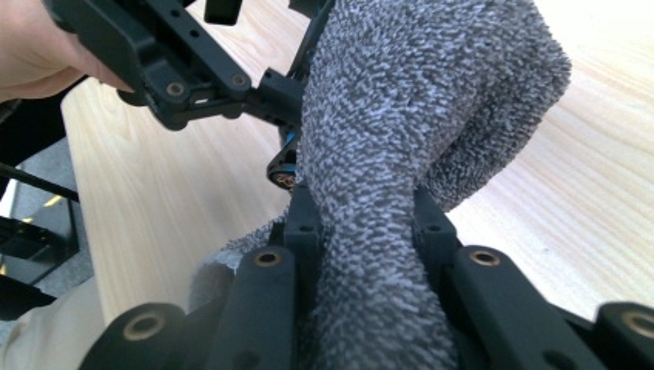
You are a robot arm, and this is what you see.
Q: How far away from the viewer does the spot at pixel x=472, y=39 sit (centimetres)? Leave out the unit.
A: 8.3
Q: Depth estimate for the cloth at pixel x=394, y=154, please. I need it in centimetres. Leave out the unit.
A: 8.1
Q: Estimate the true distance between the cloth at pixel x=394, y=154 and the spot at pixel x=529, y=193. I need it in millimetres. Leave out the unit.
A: 175
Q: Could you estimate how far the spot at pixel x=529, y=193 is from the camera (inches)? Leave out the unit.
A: 8.4
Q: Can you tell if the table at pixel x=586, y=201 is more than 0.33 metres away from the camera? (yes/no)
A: No
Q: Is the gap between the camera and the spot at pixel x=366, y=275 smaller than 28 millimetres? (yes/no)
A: No
